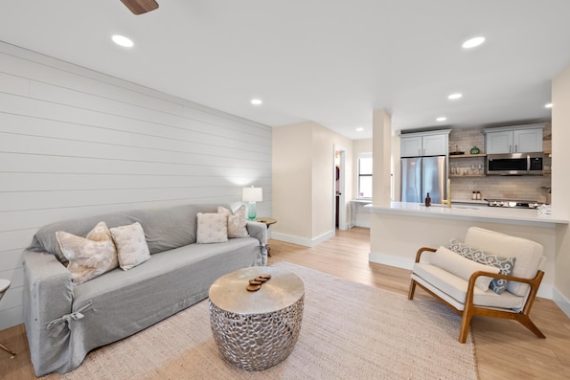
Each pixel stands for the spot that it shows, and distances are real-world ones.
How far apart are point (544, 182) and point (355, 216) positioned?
3.95 meters

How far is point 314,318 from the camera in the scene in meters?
2.26

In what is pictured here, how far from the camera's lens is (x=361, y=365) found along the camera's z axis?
5.54 ft

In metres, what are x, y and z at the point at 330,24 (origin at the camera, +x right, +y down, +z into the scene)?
(0.37, -1.31, 1.81)

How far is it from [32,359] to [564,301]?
487 cm

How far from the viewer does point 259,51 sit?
220 cm

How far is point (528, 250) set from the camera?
6.36ft

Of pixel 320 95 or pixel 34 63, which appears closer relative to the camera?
pixel 34 63

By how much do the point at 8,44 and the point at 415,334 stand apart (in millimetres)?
4510

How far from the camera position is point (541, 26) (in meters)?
1.75

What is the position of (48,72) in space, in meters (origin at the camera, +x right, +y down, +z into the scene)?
(-2.36, -1.18, 2.35)

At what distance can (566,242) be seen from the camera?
2336 millimetres

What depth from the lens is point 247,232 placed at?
357 centimetres

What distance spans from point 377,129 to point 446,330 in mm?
2885

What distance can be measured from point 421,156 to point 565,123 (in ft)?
8.85

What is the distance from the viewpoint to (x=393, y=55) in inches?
87.6

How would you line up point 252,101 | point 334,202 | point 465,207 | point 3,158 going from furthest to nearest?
1. point 334,202
2. point 465,207
3. point 252,101
4. point 3,158

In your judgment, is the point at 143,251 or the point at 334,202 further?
the point at 334,202

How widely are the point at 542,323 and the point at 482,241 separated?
2.93 ft

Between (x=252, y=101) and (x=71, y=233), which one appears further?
(x=252, y=101)

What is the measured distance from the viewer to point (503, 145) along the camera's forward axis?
4.56m

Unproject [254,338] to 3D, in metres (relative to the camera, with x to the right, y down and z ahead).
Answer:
(-0.21, 1.01, 1.56)

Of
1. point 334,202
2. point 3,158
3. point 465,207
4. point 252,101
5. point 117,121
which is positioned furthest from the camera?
point 334,202
